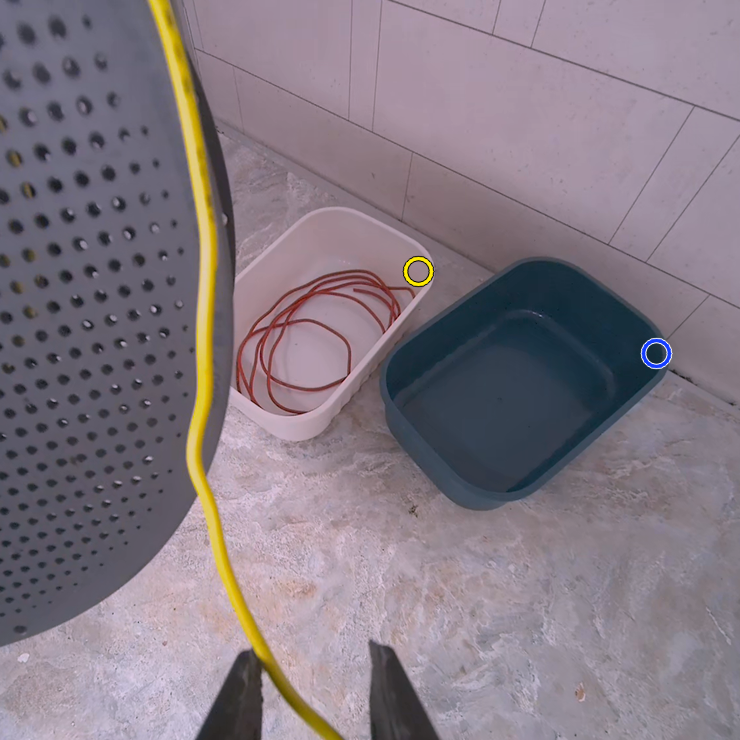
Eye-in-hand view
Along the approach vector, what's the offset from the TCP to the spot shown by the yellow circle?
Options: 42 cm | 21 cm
42 cm

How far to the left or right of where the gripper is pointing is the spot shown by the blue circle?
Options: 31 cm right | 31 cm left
31 cm right

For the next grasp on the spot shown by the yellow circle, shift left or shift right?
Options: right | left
right

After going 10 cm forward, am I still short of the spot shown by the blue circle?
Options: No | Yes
Yes

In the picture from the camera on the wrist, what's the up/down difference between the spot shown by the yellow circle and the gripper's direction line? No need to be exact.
1 cm up

